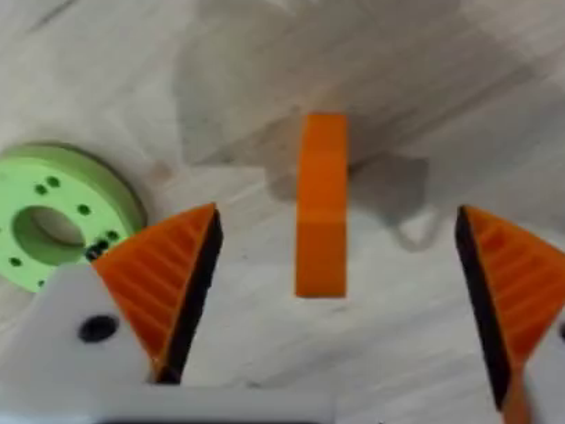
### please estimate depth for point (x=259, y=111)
24.9 cm.

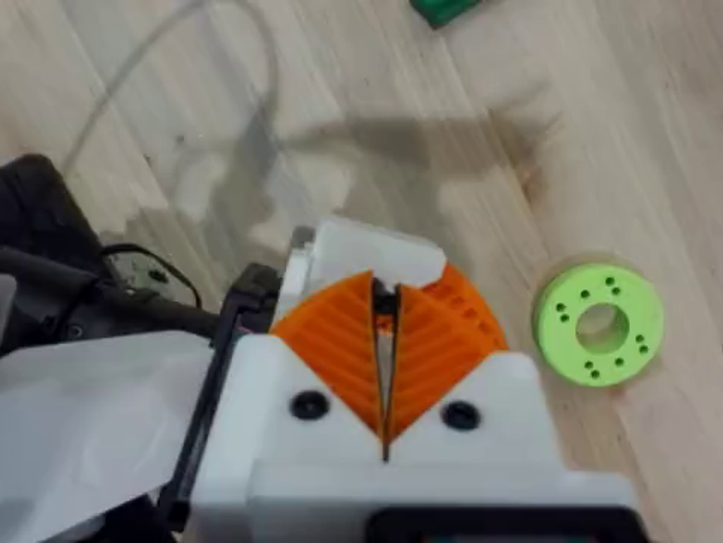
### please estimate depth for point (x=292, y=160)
38.4 cm.

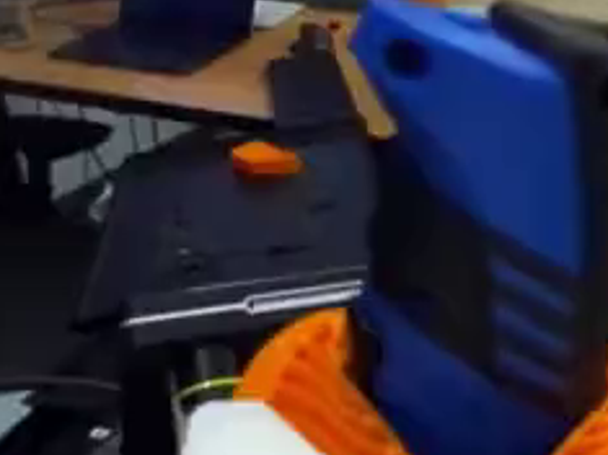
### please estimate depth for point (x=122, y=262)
93.6 cm.

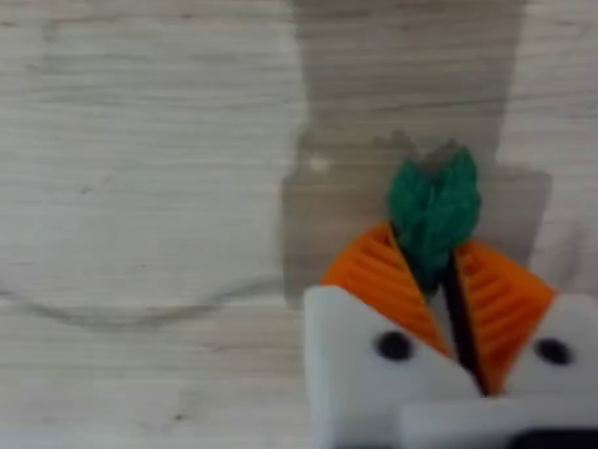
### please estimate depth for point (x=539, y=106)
17.1 cm.

